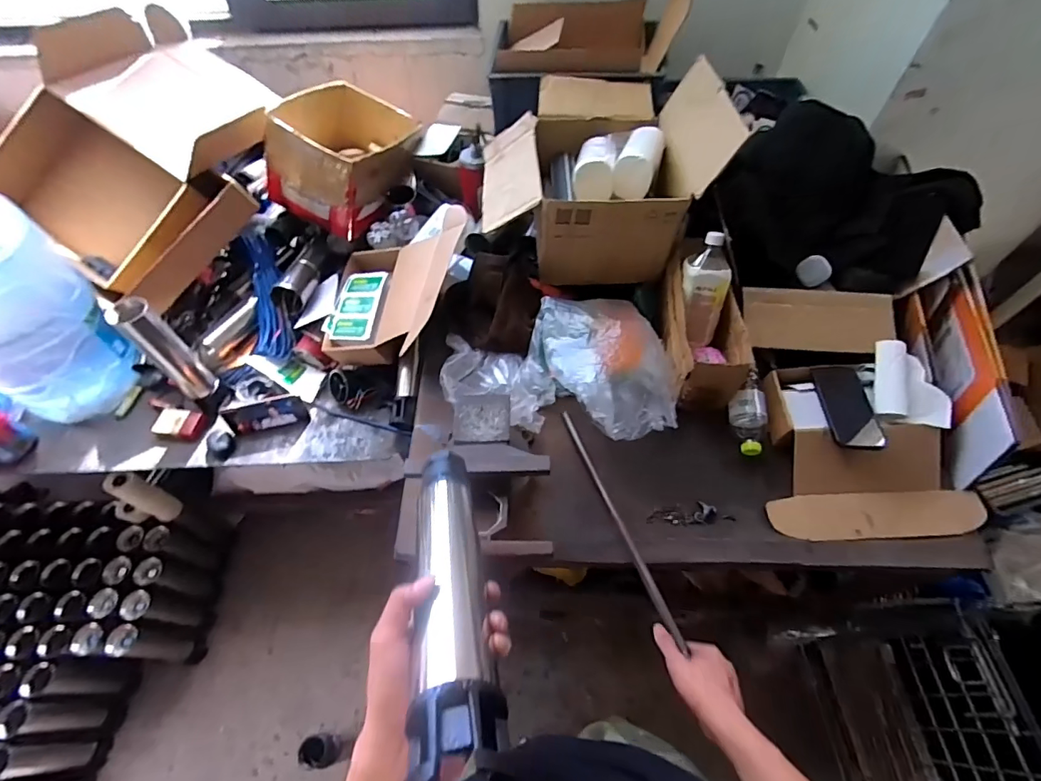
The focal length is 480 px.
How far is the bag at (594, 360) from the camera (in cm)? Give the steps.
Endpoints: (548, 298), (674, 428)
True span: about 32.9 cm
Apparent span = sqrt((674 - 548)^2 + (428 - 298)^2) = 181 px
Depth = focal length * true span / apparent span = 480 * 32.9 / 181 = 87.2 cm
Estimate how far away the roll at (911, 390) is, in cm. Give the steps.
Endpoints: (900, 341), (900, 423)
True span: about 14.7 cm
Apparent span = 423 - 341 = 82 px
Depth = focal length * true span / apparent span = 480 * 14.7 / 82 = 86.0 cm
